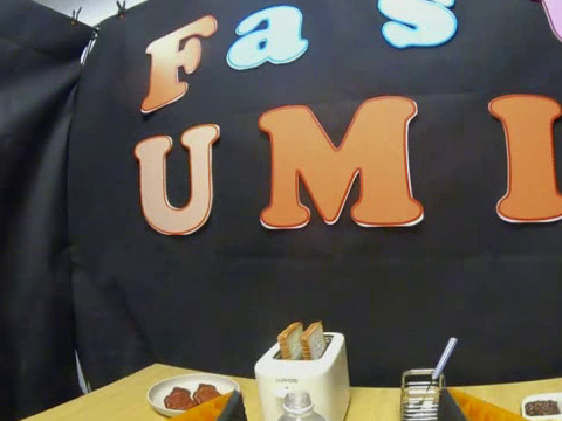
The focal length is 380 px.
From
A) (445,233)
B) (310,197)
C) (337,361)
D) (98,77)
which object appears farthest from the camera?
(98,77)

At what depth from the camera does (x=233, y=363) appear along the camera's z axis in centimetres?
88.0

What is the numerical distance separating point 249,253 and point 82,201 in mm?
676

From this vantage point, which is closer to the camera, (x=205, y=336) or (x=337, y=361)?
(x=337, y=361)

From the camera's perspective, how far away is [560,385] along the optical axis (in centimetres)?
51.9

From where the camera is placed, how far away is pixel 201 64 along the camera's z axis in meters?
1.015

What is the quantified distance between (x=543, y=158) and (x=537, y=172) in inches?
1.49

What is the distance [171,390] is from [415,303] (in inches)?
21.67

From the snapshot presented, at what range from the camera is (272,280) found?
0.831 metres

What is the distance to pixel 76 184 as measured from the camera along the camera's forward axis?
1177mm

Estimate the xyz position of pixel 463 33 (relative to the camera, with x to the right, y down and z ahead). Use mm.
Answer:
(395, -484, 727)

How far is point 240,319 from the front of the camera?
870 millimetres

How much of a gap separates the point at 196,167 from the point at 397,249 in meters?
0.540

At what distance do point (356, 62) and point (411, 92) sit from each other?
160 millimetres

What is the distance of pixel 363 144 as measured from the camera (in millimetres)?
765

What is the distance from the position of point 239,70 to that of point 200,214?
438 millimetres

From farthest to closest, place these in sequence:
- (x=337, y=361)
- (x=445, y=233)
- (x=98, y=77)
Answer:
(x=98, y=77) > (x=445, y=233) > (x=337, y=361)

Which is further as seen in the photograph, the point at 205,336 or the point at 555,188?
the point at 205,336

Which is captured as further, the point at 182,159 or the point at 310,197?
the point at 182,159

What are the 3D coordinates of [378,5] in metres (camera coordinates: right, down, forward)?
(0.220, -0.608, 0.825)

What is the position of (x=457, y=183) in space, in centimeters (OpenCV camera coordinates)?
(33.8, -6.7, 68.9)

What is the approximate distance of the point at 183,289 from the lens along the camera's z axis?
0.951 meters

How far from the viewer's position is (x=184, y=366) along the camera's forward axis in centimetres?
94.9
